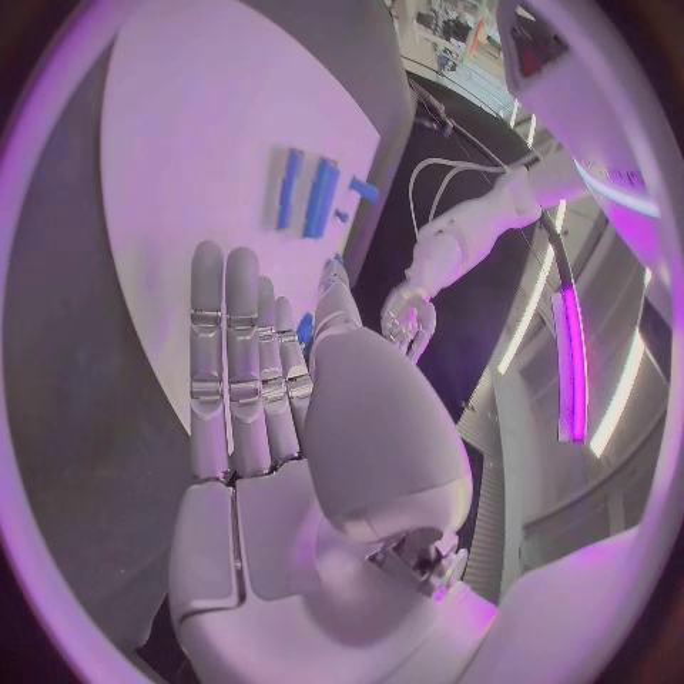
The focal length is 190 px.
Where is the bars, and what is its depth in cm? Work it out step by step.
Pixel: (319, 197)
Edges: (311, 237), (330, 161)
Apparent size = sqrt((330 - 311)**2 + (237 - 161)**2) = 78 px
True size ~ 6.4 cm
Distance = focal length * true size / apparent size = 190 * 6.4 / 78 = 15.6 cm
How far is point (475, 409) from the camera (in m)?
1.255
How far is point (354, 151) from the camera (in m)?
0.214
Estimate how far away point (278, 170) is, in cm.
12.2
